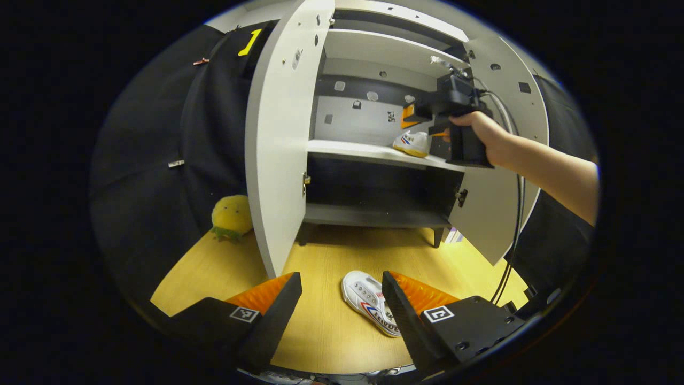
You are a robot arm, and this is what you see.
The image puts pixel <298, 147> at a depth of 12.1 inches.
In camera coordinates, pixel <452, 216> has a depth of 18.1 inches.
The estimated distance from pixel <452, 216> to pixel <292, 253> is 20.2 inches.
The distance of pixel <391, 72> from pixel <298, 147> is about 23.2 inches.
